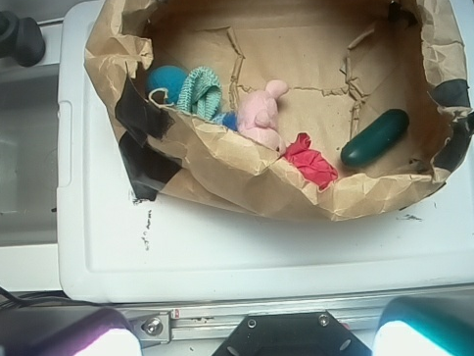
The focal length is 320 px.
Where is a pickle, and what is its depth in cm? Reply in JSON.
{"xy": [375, 137], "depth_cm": 27.4}
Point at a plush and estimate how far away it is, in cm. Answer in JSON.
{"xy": [262, 114], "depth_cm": 26.0}
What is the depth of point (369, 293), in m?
0.291
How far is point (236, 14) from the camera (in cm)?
30.6
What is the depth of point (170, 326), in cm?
28.8
